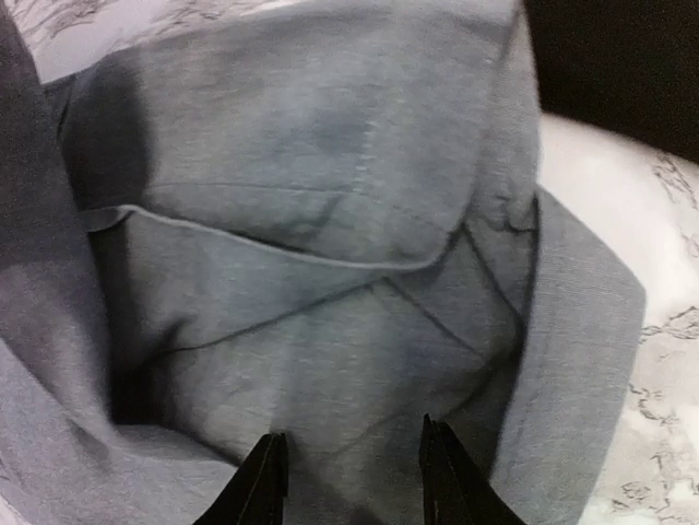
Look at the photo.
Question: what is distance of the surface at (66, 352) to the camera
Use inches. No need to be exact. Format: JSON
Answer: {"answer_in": 4}

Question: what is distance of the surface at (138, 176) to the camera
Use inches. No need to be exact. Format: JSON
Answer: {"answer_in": 4}

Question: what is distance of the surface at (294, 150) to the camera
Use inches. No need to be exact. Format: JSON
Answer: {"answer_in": 4}

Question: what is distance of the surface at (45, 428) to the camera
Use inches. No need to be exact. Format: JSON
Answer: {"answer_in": 4}

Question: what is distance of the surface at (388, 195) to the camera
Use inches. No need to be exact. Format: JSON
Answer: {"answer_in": 3}

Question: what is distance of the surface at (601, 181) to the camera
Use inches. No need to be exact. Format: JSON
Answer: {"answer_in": 4}

